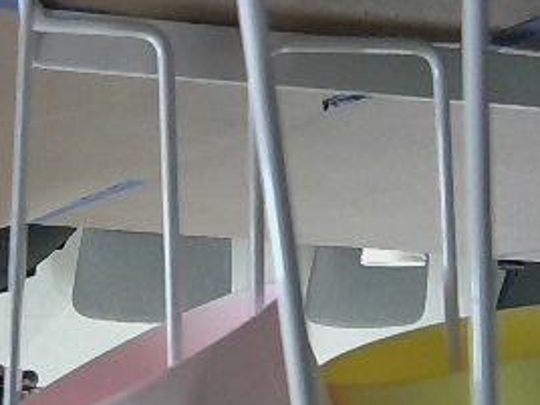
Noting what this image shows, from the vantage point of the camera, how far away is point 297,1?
21.3 cm

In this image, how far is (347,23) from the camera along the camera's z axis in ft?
0.746

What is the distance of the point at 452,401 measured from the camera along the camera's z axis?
0.197 m

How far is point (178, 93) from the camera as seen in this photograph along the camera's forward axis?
0.973ft

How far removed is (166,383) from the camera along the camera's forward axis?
17.5cm

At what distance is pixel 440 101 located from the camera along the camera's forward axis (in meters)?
0.216

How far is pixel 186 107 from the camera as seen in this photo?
316 mm

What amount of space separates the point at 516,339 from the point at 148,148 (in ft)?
0.597

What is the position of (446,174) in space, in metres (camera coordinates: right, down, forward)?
(0.039, -0.006, 0.211)

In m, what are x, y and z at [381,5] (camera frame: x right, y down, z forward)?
(0.025, -0.045, 0.216)

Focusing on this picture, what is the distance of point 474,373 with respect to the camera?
127mm

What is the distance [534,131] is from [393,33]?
0.416ft

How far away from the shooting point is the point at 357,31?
0.761 ft

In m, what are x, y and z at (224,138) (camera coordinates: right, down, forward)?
(-0.017, -0.024, 0.358)

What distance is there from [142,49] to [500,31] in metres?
0.088

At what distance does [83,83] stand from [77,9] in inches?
2.68
